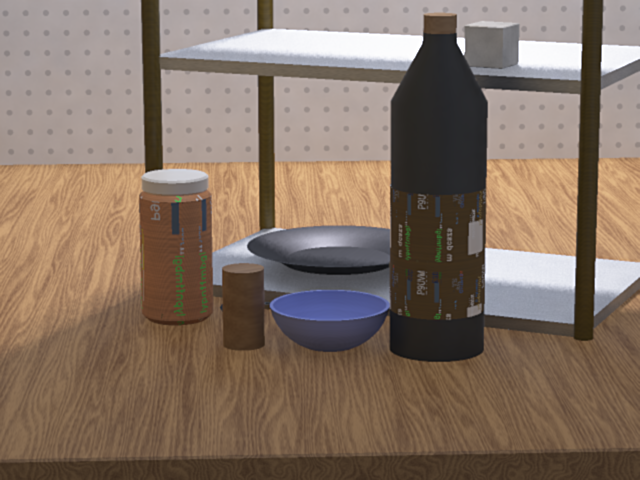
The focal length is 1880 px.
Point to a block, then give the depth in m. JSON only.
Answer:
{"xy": [491, 44], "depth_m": 1.815}

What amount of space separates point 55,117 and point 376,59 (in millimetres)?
885

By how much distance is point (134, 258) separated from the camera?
83.17 inches

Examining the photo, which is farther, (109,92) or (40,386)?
(109,92)

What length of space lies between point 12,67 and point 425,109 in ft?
3.67

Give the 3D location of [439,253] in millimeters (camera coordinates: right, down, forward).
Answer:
(107, 12, 1690)

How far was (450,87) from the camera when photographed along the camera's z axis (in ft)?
5.47

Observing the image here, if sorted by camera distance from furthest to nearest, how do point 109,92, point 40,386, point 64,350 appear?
point 109,92 > point 64,350 > point 40,386

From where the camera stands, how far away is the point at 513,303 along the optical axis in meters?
1.86

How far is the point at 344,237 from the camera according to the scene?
2106mm

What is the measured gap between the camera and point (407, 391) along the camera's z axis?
1.63m

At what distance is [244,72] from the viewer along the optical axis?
187.8 centimetres

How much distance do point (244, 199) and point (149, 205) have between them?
620 millimetres

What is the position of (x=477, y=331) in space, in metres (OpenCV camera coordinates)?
(0.144, 0.084, 1.725)

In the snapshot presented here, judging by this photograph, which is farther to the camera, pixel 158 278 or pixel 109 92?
pixel 109 92

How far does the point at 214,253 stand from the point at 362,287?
222mm

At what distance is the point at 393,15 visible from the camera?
2651 millimetres

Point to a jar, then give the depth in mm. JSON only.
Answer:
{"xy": [176, 246], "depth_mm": 1814}

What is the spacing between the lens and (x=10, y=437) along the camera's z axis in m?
1.51
